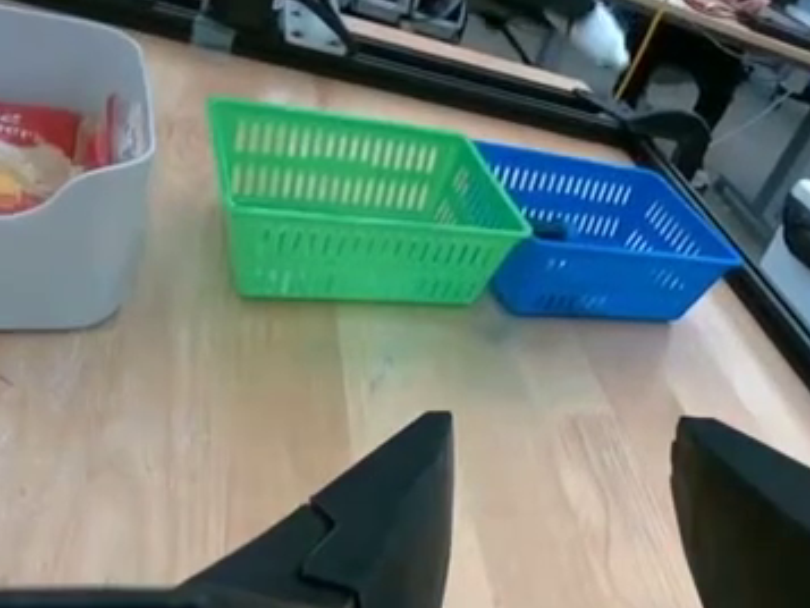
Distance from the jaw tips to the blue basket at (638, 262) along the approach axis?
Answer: 29.9 centimeters
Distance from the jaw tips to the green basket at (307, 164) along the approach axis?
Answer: 32.4 centimeters
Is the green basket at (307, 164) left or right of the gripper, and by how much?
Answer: left 11.5 centimeters
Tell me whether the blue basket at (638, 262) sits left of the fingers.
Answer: no
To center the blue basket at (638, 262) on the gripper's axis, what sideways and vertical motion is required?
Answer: right 7.3 centimeters and down 6.0 centimeters
